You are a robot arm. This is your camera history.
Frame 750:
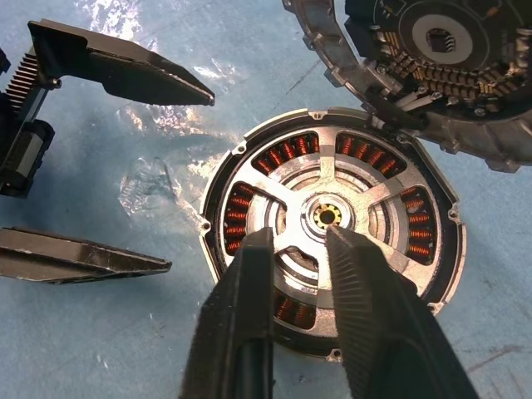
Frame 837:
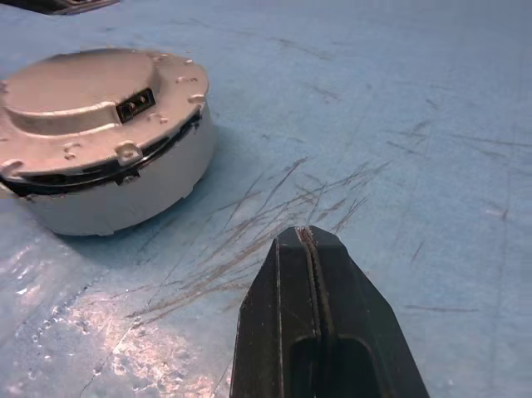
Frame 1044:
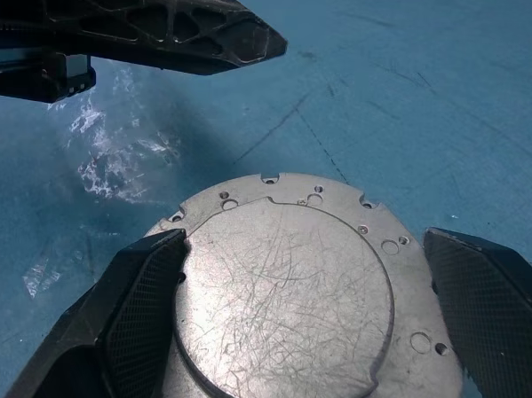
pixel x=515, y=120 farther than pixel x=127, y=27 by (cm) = 8.3
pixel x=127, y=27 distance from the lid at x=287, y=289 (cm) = 8.7
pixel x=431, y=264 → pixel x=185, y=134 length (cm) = 14.1
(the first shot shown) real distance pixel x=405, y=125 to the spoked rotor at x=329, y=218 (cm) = 4.5
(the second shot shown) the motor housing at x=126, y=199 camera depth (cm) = 12.3
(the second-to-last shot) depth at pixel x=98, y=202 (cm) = 12.0
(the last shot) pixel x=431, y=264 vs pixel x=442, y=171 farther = pixel x=442, y=171
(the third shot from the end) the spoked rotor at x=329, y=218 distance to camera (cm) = 13.1
